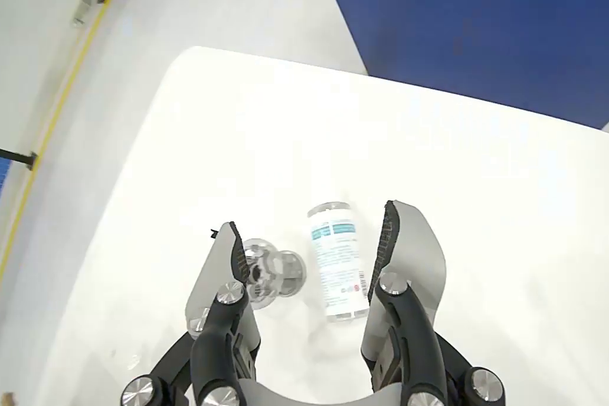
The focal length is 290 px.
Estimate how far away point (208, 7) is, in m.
1.509
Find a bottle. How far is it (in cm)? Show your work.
Pixel: (336, 268)
Endpoints: (328, 203), (346, 318)
Span in pixels = √((346 - 328)² + (318 - 203)²) = 116 px
Actual span ≈ 9.0 cm
Depth = focal length · actual span / span in pixels = 290 · 9.0 / 116 = 22.5 cm
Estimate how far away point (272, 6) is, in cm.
130.5
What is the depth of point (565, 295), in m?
0.187
